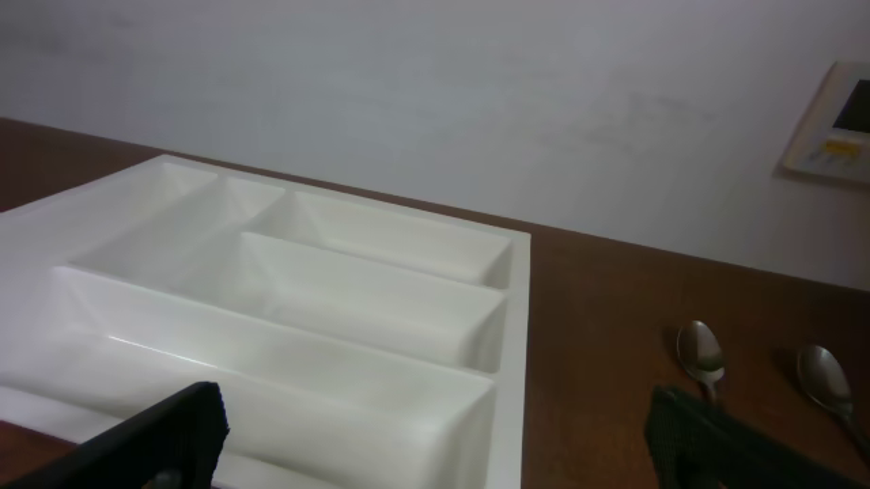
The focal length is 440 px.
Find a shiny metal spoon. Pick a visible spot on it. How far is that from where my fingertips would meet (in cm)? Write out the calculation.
Where the fingertips would meet: pixel (430, 404), depth: about 9.5 cm
Shiny metal spoon: pixel (699, 352), depth: about 38.7 cm
Forward = object depth - fingertip depth = 38.7 - 9.5 = 29.2 cm
Right of the fingertips: about 23.7 cm
Down from the fingertips: about 6.2 cm
Straight-line distance = sqrt(forward^2 + right^2 + down^2) = sqrt(29.2^2 + 23.7^2 + 6.2^2) = 38.1 cm
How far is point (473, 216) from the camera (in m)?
0.611
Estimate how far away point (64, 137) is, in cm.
65.0
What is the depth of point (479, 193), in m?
0.616
